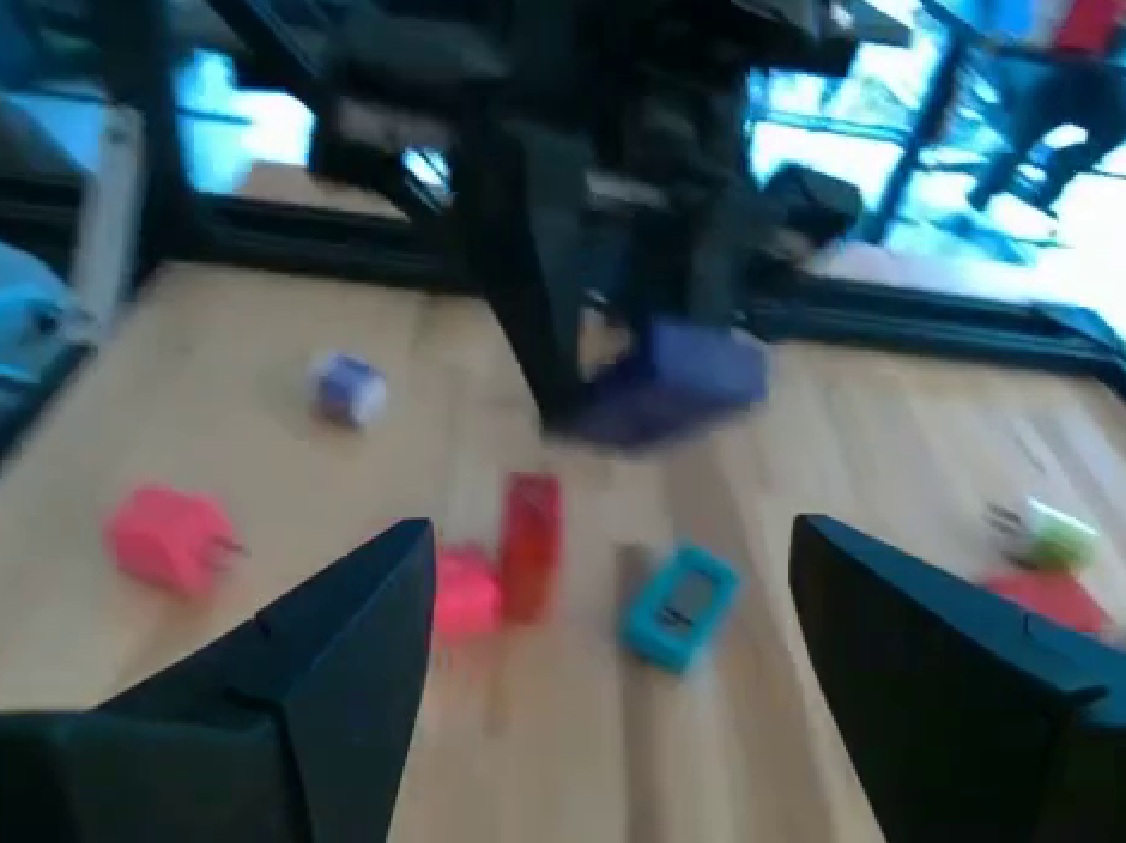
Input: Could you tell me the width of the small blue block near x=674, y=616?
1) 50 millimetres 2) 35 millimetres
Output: 2
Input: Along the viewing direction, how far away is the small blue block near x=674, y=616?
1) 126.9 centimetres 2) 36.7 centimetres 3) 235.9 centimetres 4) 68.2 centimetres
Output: 2
